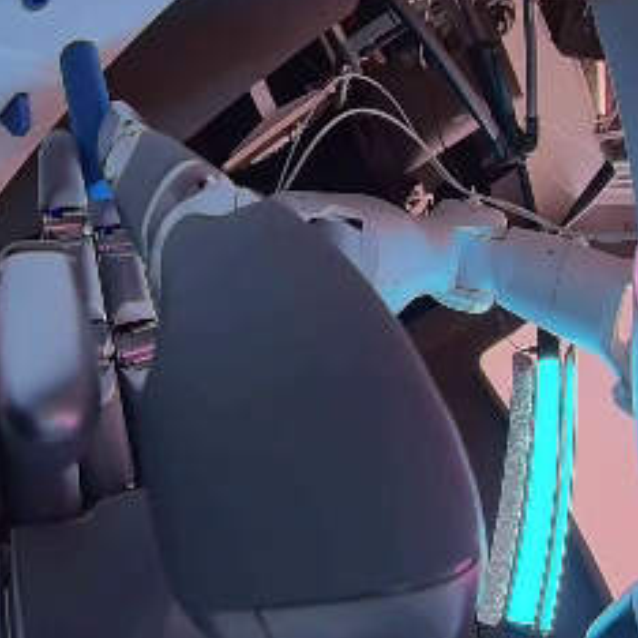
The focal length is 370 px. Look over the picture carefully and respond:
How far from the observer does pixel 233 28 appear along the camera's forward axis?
0.33m

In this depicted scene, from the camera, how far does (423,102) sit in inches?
52.20

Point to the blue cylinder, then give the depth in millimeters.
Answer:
(85, 110), 105 millimeters

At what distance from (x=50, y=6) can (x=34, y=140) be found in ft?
0.50

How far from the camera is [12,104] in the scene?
0.15 meters

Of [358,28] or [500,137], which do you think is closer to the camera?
[500,137]

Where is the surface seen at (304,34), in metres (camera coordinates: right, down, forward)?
(-0.004, -0.354, 0.513)

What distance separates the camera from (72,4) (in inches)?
5.09

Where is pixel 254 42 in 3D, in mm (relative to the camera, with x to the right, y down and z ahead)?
(-67, -283, 412)

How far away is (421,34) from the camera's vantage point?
1.802 feet

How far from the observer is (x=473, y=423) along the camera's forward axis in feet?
8.12

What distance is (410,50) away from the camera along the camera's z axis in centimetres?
126.9

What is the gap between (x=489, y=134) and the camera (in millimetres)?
621

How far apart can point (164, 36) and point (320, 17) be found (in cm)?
31.8

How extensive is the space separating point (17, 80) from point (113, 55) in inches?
3.35

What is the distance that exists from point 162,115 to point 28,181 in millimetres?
198
